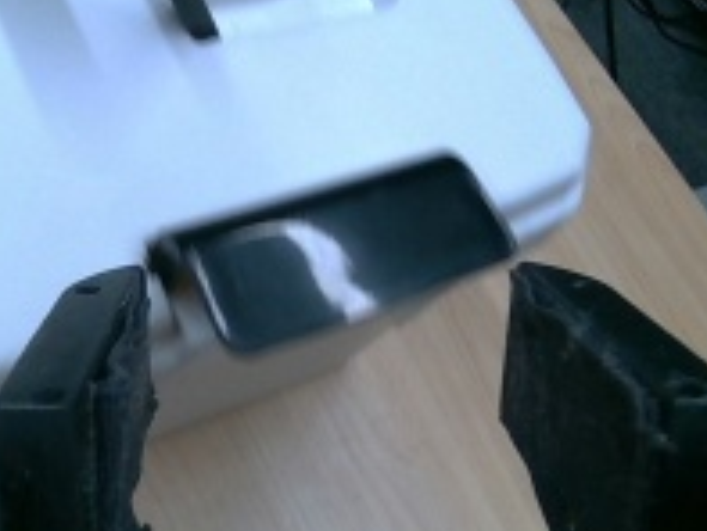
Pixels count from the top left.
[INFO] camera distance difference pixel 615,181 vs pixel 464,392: 0.10 m
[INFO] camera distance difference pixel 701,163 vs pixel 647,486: 1.46 m
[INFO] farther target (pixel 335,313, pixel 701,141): pixel 701,141
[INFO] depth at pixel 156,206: 0.16 m
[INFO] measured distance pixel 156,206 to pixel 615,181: 0.33 m
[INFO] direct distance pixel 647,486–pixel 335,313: 0.08 m
